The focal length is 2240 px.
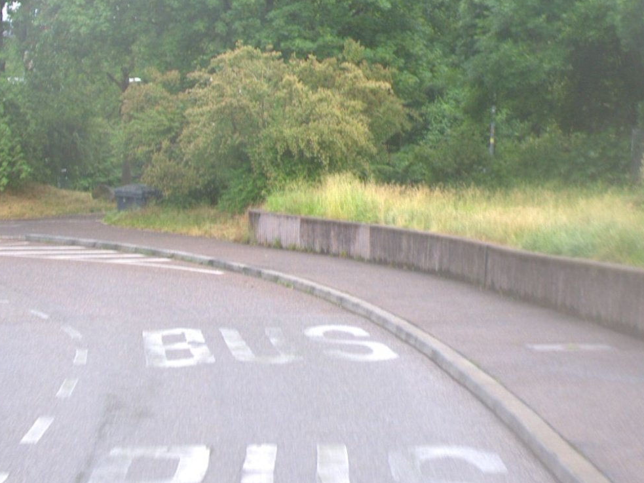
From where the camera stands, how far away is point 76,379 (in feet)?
60.3

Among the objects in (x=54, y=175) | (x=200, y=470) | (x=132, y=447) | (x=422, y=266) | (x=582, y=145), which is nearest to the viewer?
(x=200, y=470)

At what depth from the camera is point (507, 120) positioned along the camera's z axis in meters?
52.5

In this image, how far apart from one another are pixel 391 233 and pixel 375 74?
8.79m

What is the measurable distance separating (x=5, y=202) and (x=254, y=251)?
15.8m

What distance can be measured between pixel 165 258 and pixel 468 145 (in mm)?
18495

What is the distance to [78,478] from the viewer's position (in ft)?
40.1

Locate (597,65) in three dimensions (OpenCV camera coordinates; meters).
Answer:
(6.65, -4.22, 54.08)

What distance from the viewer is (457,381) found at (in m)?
18.2

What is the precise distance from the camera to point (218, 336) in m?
22.7

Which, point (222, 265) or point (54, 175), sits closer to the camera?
point (222, 265)

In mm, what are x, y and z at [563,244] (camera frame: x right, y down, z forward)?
(2728, 29, 25345)

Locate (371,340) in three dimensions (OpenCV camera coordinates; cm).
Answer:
(47, 95, 2174)

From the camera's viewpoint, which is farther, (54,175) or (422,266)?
(54,175)

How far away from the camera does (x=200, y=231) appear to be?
41291 mm

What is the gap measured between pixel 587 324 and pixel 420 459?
9423 mm

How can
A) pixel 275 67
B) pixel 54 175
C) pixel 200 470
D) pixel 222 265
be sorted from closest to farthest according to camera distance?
pixel 200 470
pixel 222 265
pixel 275 67
pixel 54 175

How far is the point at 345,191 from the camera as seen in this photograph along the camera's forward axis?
36448 mm

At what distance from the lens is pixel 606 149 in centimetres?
5002

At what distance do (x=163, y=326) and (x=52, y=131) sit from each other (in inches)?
1100

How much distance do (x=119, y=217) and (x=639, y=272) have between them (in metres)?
25.0

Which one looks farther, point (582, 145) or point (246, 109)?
point (582, 145)

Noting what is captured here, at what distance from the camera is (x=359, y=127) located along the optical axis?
41.1m
